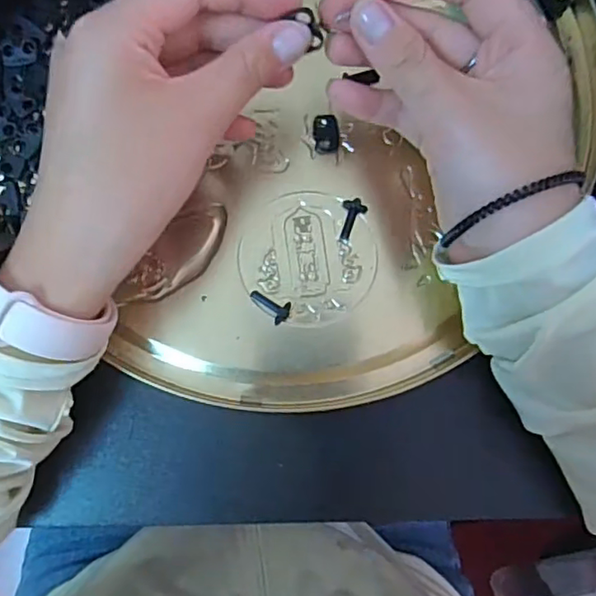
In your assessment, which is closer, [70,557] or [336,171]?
[336,171]

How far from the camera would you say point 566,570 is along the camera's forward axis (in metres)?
0.63

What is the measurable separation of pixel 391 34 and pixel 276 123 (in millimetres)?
79

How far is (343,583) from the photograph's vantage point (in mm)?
358

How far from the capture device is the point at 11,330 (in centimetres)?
19.5

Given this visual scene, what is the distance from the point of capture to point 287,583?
0.36 metres

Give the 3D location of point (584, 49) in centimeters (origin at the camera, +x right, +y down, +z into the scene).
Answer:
(13.9, -12.1, 30.2)

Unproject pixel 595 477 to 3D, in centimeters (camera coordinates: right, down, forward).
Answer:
(11.9, 7.2, 25.1)

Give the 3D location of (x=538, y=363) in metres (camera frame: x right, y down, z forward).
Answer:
(0.091, 0.025, 0.235)

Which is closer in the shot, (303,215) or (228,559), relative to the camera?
(303,215)

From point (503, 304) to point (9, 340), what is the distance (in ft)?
0.58

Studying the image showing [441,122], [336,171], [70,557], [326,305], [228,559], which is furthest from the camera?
[70,557]

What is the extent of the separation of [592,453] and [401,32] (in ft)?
0.59

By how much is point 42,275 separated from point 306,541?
0.26 m

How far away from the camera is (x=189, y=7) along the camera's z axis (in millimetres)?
210

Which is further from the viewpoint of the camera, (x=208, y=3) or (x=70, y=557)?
(x=70, y=557)

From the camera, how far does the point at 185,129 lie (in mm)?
207

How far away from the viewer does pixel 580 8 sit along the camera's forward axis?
0.988 feet

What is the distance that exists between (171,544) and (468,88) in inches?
13.53

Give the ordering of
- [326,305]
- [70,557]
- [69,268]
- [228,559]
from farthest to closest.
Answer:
1. [70,557]
2. [228,559]
3. [326,305]
4. [69,268]

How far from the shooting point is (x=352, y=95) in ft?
0.83

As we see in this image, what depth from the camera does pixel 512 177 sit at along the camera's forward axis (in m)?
0.21

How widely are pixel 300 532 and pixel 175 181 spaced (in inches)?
10.32
